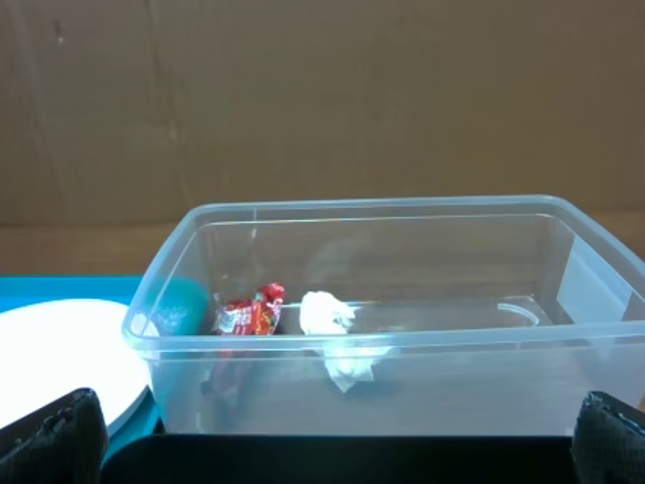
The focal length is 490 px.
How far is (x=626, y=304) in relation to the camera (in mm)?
309

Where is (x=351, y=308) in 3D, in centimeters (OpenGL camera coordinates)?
(2.6, -5.9, -43.9)

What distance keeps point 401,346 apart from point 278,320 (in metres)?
0.17

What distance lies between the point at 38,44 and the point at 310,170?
326mm

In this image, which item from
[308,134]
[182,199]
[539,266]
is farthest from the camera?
[182,199]

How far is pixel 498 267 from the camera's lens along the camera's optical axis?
1.419 feet

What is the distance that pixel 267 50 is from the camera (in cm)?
53.9

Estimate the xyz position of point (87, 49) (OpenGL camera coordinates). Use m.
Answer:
(-0.255, 0.210, -0.537)

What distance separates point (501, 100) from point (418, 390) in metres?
0.41

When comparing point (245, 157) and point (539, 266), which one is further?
point (245, 157)

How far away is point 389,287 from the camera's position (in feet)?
1.46

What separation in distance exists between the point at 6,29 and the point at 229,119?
24.8cm

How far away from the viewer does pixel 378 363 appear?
0.855 feet

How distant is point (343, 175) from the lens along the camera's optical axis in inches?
23.93

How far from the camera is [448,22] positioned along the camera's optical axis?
52.4 cm

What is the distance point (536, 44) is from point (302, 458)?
19.62 inches

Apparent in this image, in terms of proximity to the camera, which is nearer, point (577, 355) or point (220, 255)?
point (577, 355)

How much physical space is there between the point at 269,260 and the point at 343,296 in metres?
0.08

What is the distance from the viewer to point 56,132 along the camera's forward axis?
0.58m

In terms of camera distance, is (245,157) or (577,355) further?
(245,157)

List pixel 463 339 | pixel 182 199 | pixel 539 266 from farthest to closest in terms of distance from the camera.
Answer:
1. pixel 182 199
2. pixel 539 266
3. pixel 463 339

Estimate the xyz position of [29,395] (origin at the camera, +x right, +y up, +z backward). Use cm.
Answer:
(-20.8, -10.9, -35.5)

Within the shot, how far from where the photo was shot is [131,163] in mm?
600
